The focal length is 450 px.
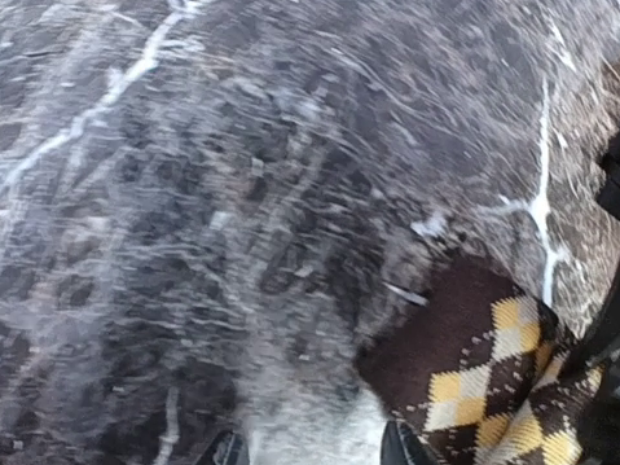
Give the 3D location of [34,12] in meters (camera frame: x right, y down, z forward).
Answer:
(-0.155, -0.122, 0.195)

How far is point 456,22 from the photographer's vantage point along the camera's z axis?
0.251 m

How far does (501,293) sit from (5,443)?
0.695ft

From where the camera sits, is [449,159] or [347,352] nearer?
[347,352]

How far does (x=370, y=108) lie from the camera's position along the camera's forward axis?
8.44 inches

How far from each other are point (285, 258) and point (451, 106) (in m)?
0.124

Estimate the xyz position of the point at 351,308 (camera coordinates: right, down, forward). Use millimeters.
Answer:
(17, 31, 180)

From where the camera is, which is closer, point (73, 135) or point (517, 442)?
point (517, 442)

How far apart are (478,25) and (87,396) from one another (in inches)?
11.75

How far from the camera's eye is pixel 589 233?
220 mm

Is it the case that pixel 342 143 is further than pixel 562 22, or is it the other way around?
pixel 562 22

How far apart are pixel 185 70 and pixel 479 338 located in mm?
179

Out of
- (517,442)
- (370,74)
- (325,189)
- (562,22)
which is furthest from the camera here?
(562,22)

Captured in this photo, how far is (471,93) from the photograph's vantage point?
232 millimetres

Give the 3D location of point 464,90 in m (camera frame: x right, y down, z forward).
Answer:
(0.087, -0.080, 0.232)

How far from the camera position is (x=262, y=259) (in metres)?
0.180

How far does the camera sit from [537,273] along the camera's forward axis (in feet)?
0.670

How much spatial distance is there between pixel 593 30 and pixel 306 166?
29.2cm

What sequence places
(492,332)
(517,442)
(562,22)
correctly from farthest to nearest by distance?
(562,22), (492,332), (517,442)

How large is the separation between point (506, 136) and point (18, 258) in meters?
0.250

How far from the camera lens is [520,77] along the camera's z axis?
0.812 ft

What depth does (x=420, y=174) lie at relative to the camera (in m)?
0.208

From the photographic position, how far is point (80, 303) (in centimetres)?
15.9
